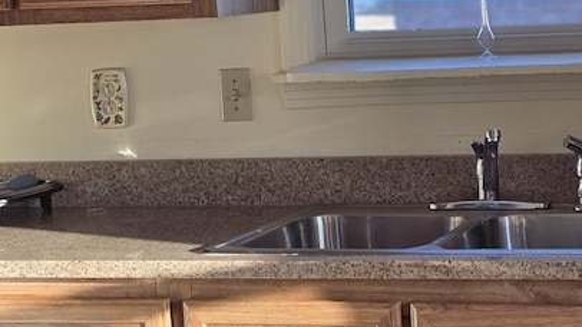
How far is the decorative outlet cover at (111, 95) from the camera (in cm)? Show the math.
Endpoints: (108, 68), (110, 129)
Physical size ≈ 14.1 cm
Apparent size = √((110 - 108)² + (129 - 68)²) = 61 px
Focal length ≈ 1450 px
Depth = focal length · physical size / apparent size = 1450 · 14.1 / 61 = 335.2 cm
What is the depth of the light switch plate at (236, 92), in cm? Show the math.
Endpoints: (235, 68), (238, 122)
Physical size ≈ 12.2 cm
Apparent size = √((238 - 235)² + (122 - 68)²) = 54 px
Depth = focal length · physical size / apparent size = 1450 · 12.2 / 54 = 327.6 cm
